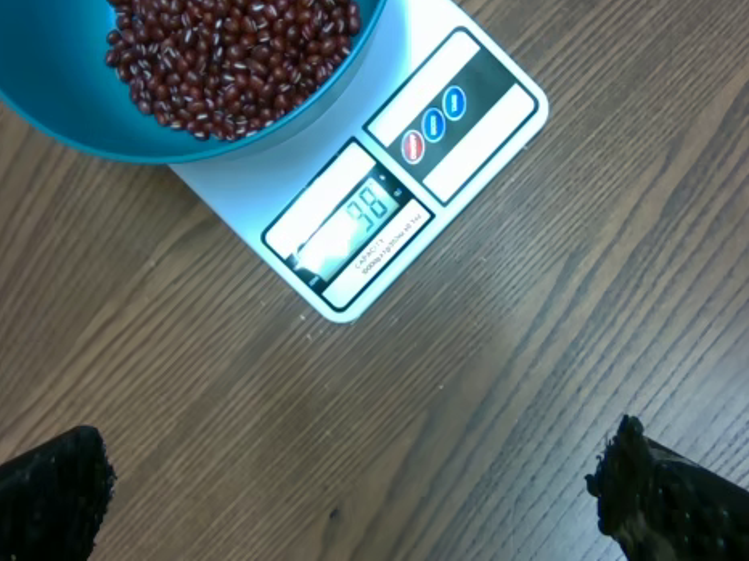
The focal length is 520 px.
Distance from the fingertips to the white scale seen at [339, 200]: 174 mm.
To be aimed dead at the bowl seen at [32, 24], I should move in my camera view up.
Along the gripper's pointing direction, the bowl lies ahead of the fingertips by 168 mm.
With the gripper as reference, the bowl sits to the left.
